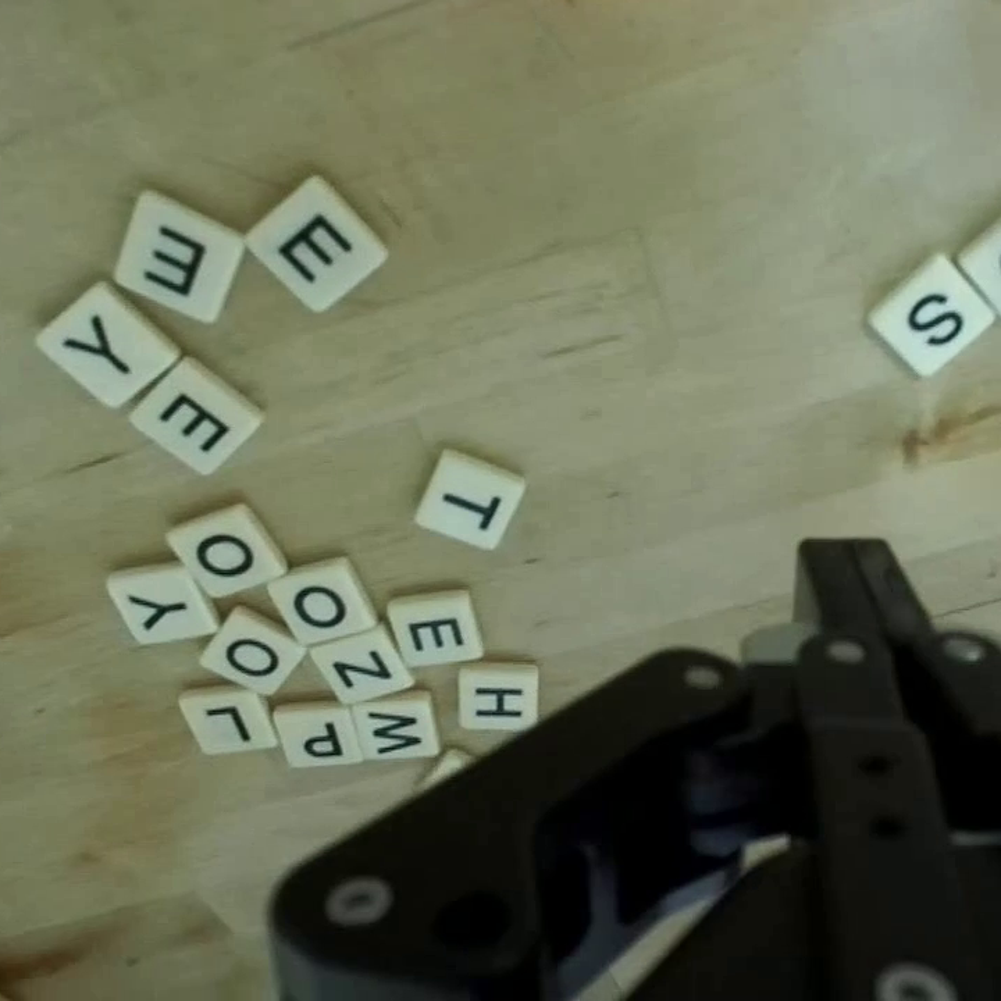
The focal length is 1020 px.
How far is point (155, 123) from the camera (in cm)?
17.6
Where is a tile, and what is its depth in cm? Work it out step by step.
Location: (316, 245)
Opposite edges: (280, 280), (353, 212)
Span in the image = √((353 - 280)² + (280 - 212)²) = 100 px
Actual span ≈ 1.9 cm
Distance = focal length × actual span / span in the image = 1020 × 1.9 / 100 = 19.4 cm
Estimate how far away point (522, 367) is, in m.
0.204
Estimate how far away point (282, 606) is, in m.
0.227
